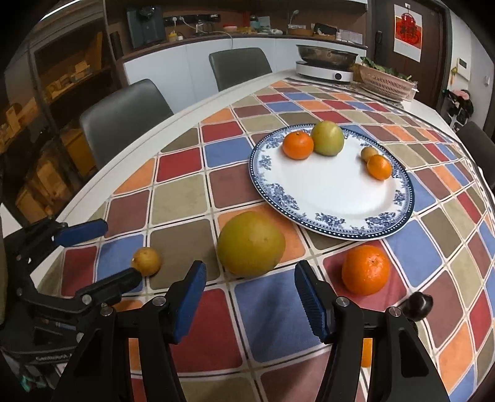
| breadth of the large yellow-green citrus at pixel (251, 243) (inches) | 1.9 |
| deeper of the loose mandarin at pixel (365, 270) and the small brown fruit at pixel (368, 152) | small brown fruit |
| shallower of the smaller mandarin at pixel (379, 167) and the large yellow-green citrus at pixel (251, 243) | large yellow-green citrus |
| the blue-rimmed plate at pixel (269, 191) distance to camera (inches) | 7.5 |
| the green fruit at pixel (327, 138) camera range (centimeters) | 21.6 |
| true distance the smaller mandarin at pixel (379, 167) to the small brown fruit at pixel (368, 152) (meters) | 0.035 |
